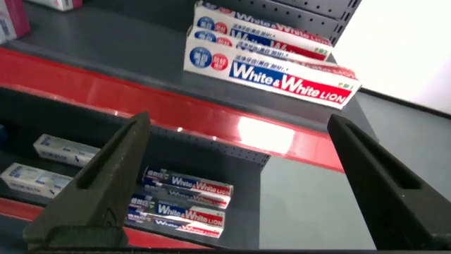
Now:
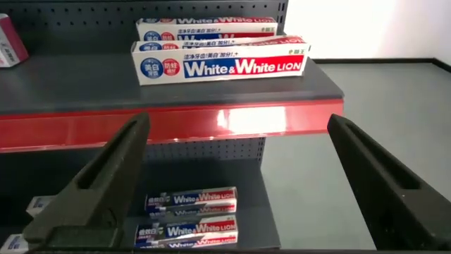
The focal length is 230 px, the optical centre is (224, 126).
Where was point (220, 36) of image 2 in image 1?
[272, 43]
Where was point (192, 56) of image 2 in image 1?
[244, 59]
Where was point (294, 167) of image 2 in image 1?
[289, 180]
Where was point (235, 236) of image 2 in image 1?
[218, 232]
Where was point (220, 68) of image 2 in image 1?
[266, 77]
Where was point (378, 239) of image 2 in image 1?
on the gripper
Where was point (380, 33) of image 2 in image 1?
[417, 76]
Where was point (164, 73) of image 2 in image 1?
[211, 65]
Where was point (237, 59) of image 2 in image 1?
[285, 75]
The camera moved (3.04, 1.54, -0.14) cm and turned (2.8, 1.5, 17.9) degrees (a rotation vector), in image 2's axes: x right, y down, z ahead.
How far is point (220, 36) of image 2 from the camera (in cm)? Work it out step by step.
Match in image 1: (272, 43)
Lens distortion: small
With the camera's turn undone = (272, 43) rotated by (-2.8, -1.5, -17.9) degrees = (240, 46)
Parallax in x = 240 − 220 = 20 px
Pixels from centre = 240 − 224 = 16 px
Depth = (focal length × move right − pixels from centre × move ahead) ÷ parallax = (230 × 3.04 − 16 × (-0.14)) ÷ 20 = (699.2 − (-2.24)) ÷ 20 = 701.44 ÷ 20 = 35.1 cm
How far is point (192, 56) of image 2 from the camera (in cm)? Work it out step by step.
Match in image 1: (244, 59)
Lens distortion: small
With the camera's turn undone = (244, 59) rotated by (-2.8, -1.5, -17.9) degrees = (218, 69)
Parallax in x = 218 − 192 = 26 px
Pixels from centre = 218 − 224 = -6 px
Depth = (focal length × move right − pixels from centre × move ahead) ÷ parallax = (230 × 3.04 − (-6) × (-0.14)) ÷ 26 = (699.2 − 0.84) ÷ 26 = 698.36 ÷ 26 = 26.9 cm
